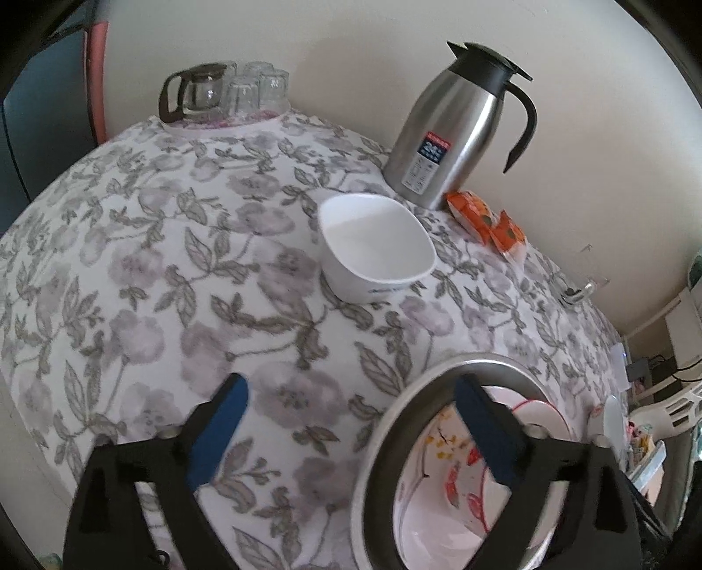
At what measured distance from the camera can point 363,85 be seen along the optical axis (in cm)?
40.8

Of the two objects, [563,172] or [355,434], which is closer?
[355,434]

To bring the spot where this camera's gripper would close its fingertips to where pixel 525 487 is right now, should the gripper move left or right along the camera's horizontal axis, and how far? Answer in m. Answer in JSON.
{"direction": "right", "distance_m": 0.046}

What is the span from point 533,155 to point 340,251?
43.4 centimetres

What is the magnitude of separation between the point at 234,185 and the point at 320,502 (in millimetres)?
359

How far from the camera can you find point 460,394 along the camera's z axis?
0.348ft

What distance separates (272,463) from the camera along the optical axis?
0.175 meters

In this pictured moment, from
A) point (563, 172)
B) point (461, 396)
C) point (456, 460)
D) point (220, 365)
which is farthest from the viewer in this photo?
point (563, 172)

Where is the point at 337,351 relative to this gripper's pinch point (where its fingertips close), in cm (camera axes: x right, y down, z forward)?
(-1.1, 0.9, 10.7)

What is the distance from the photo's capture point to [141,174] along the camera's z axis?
0.890ft

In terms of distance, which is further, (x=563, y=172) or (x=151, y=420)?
(x=563, y=172)

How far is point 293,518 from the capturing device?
0.507 feet

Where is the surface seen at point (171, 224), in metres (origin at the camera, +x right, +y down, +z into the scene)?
(-0.202, -0.087, 0.247)

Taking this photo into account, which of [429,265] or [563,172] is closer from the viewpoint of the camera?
[429,265]

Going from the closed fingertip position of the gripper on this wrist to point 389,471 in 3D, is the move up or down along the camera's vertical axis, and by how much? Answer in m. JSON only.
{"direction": "down", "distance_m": 0.070}

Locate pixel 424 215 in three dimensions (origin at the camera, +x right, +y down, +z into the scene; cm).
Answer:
(11.2, -13.1, 38.2)

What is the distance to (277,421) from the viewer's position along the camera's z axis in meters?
0.192

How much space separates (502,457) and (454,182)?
0.382 metres

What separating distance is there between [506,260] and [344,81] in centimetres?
46.5

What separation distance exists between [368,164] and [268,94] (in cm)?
23.8

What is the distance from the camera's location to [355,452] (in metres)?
0.196

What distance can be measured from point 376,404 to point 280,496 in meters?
0.114

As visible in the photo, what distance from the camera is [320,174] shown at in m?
0.362

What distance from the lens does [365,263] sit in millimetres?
292

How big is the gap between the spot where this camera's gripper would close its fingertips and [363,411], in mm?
105

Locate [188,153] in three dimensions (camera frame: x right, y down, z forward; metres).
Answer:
(-0.251, -0.231, 0.316)

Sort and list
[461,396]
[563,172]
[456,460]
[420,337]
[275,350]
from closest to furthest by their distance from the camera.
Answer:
[461,396], [456,460], [275,350], [420,337], [563,172]
